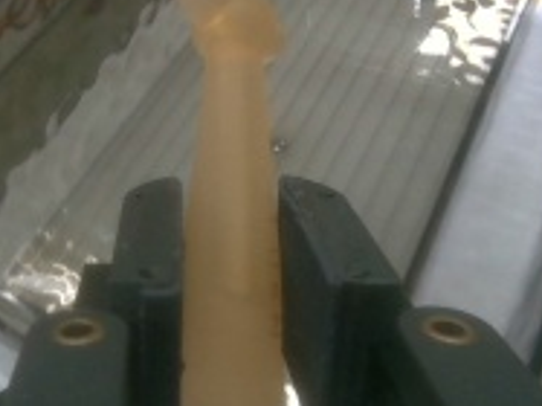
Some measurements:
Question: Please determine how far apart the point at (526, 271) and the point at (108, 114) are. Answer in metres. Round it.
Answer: 0.18 meters

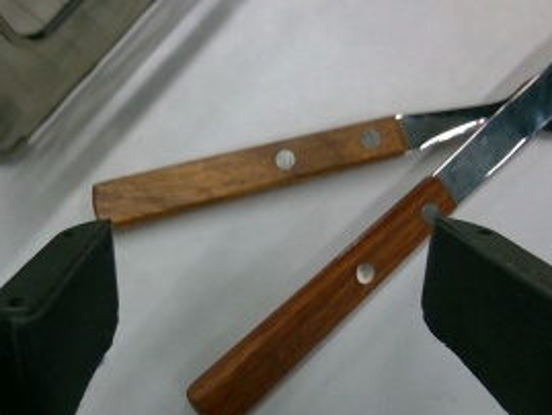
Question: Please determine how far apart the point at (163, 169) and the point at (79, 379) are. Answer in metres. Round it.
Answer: 0.07 meters

